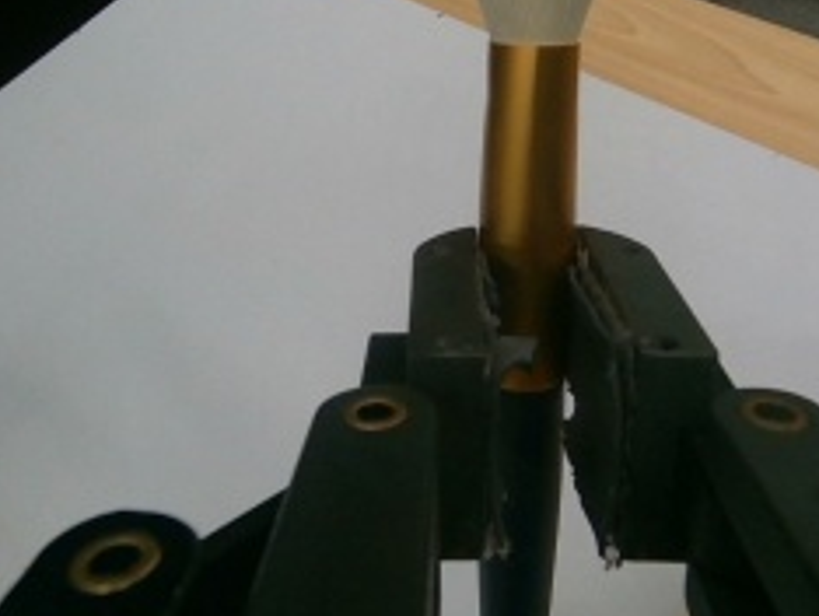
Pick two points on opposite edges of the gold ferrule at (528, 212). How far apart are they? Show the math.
Physical size ≈ 4.1 cm
Edge pixels: (525, 390), (531, 47)
Size in pixels = √((531 - 525)² + (390 - 47)²) = 343 px
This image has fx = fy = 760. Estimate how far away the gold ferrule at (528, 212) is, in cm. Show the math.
Distance from the camera = focal length × physical size / size in pixels = 760 × 4.1 / 343 = 9.1 cm
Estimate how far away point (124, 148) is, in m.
0.412
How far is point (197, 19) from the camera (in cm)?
46.4
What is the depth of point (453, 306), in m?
0.084
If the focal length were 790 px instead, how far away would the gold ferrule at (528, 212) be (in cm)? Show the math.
Distance from the camera = focal length × physical size / size in pixels = 790 × 4.1 / 343 = 9.4 cm
